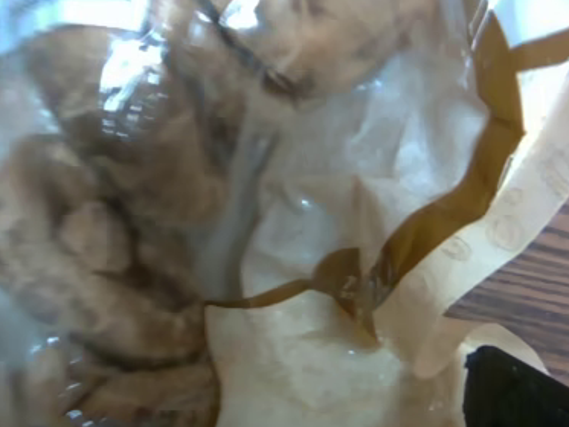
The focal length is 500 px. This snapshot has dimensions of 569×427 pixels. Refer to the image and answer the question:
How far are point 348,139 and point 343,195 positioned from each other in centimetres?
1.3

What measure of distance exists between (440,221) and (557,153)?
0.105 feet

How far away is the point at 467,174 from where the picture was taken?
0.121 meters

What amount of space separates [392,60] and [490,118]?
0.026 meters

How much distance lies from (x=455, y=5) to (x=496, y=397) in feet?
0.277

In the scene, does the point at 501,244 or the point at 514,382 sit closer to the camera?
the point at 514,382

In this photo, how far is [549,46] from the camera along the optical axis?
12.4 cm

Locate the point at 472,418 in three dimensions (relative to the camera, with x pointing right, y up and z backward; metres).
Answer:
(0.035, -0.039, -0.102)

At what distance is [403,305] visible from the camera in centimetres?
11.9

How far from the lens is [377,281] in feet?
0.386

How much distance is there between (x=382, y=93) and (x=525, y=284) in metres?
0.056

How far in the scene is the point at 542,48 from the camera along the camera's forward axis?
12.3 cm

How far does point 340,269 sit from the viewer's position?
0.117 meters

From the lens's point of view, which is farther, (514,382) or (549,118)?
(549,118)

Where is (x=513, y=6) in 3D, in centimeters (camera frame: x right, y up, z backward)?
(5.2, 4.8, -12.2)

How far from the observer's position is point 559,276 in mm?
127

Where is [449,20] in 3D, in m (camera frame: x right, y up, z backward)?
(0.037, 0.045, -0.120)

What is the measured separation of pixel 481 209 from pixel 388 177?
23 millimetres

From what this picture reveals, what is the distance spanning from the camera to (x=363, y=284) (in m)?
0.117

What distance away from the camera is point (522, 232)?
12.4cm

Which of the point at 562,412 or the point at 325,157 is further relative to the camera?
the point at 325,157
